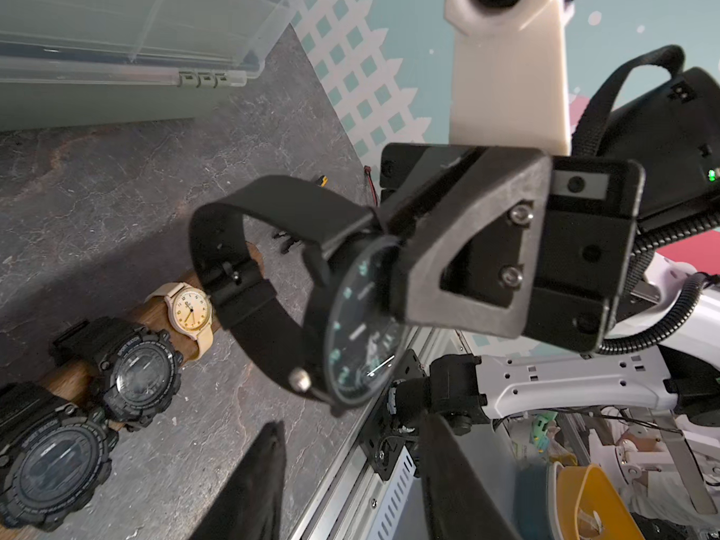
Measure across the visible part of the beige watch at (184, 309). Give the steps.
Physical size ≈ 5.7 cm
Opposite edges: (167, 283), (209, 347)
Apparent size = √((209 − 167)² + (347 − 283)²) = 77 px
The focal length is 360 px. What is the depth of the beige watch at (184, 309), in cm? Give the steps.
Distance = focal length × physical size ÷ apparent size = 360 × 5.7 ÷ 77 = 26.6 cm
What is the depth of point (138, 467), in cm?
28.2
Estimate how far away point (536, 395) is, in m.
0.42
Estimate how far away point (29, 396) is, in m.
0.18
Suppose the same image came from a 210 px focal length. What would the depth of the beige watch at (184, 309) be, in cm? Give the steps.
Distance = focal length × physical size ÷ apparent size = 210 × 5.7 ÷ 77 = 15.5 cm
